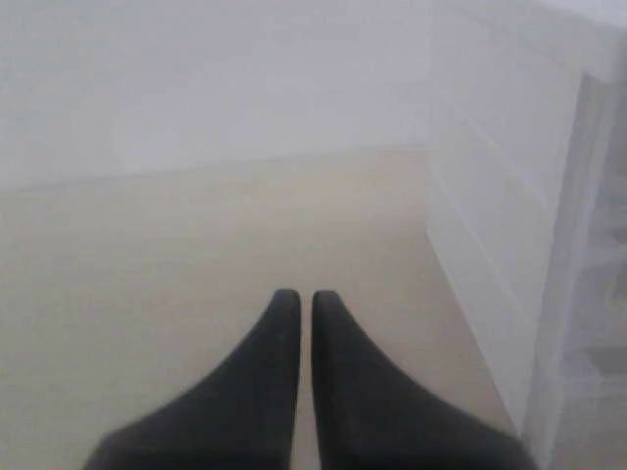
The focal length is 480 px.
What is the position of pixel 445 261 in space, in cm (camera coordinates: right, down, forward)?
(12.0, 4.4, 43.6)

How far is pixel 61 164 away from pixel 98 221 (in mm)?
161

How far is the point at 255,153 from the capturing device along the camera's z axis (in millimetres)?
697

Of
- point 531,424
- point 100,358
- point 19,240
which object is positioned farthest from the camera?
point 19,240

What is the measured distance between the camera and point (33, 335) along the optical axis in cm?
43.4

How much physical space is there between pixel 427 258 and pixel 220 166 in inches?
14.32

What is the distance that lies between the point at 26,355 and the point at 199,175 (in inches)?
13.19

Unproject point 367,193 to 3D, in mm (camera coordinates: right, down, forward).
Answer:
(68, -24, 580)

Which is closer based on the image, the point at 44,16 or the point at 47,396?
the point at 47,396

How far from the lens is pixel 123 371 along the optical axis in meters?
0.382

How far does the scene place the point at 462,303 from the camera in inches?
15.47

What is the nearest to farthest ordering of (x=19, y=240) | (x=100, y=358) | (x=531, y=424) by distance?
(x=531, y=424), (x=100, y=358), (x=19, y=240)

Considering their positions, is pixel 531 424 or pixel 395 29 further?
pixel 395 29

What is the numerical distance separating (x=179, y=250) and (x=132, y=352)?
146mm

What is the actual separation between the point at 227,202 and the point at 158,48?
0.219m

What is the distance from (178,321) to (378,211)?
245 millimetres

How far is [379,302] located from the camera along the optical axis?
413 mm

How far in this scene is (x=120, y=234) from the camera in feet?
1.870

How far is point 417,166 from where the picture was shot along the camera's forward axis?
624 millimetres

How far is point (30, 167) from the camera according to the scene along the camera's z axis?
708 millimetres

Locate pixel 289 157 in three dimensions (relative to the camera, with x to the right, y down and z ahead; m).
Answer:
(-0.032, -0.082, 0.700)

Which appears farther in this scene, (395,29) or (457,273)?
(395,29)

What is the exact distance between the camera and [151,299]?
0.457 m
